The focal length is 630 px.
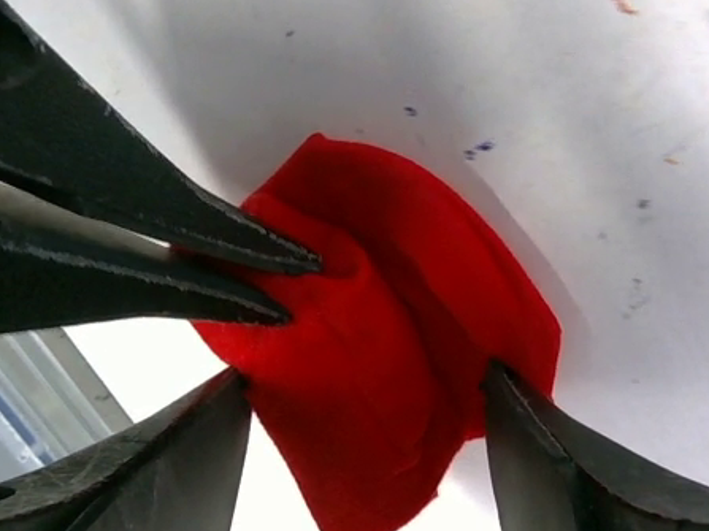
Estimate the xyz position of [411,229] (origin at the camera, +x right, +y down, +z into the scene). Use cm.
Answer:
(1.2, -0.7, 12.8)

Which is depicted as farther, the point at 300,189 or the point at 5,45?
the point at 300,189

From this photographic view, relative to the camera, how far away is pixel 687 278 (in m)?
0.116

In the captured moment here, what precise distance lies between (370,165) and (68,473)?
0.079 m

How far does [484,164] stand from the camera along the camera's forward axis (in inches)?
4.96

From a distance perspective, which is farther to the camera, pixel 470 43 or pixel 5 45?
pixel 470 43

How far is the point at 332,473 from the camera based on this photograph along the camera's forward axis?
0.441ft

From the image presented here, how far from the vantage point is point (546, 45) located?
110 mm

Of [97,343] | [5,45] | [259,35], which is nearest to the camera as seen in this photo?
[5,45]

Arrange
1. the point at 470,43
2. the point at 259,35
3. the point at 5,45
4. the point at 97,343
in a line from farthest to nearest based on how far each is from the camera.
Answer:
the point at 97,343 → the point at 259,35 → the point at 470,43 → the point at 5,45

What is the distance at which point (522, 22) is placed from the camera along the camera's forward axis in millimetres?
111

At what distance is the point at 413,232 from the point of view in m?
0.128

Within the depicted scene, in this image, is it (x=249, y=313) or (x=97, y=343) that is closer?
(x=249, y=313)

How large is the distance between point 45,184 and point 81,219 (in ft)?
0.052

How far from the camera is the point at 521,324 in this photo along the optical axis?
0.422ft

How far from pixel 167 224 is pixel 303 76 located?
0.057m

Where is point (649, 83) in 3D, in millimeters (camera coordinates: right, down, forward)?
(50, -31, 105)

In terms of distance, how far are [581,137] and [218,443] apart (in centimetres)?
9.0

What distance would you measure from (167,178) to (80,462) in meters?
0.043

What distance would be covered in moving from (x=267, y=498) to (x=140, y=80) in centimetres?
14.7

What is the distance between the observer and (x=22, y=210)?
82mm

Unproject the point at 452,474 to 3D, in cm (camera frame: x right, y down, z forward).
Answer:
(2.8, 5.9, 17.2)

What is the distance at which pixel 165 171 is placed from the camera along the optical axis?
9.2 cm
